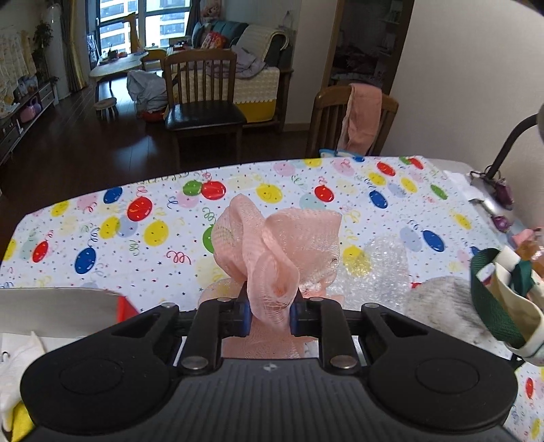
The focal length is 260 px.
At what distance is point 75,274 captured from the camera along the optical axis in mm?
276

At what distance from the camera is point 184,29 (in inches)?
127.99

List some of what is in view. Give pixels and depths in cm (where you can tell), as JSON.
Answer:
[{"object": "balloon-print tablecloth", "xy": [102, 231], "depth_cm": 33.1}, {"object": "pink mesh bath pouf", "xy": [277, 248]}]

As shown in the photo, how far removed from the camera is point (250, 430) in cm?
3.9

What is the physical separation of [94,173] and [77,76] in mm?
3015

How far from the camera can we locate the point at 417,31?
26.18 inches

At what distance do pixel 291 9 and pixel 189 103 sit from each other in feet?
3.596

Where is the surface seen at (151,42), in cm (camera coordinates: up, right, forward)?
(323.4, -206.8, 323.1)

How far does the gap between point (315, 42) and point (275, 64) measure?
14.55 inches

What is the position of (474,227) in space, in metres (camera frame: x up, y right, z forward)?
(-0.002, 0.448, 0.423)

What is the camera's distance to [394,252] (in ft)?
1.173

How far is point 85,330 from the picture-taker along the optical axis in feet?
0.681

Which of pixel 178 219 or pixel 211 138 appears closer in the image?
pixel 178 219

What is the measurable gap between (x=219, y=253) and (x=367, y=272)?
245mm

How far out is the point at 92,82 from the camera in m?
2.060

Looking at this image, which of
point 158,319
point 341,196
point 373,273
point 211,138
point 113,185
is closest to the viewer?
point 158,319

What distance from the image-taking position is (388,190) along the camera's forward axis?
46.2 cm

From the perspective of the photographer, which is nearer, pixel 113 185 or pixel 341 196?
pixel 341 196
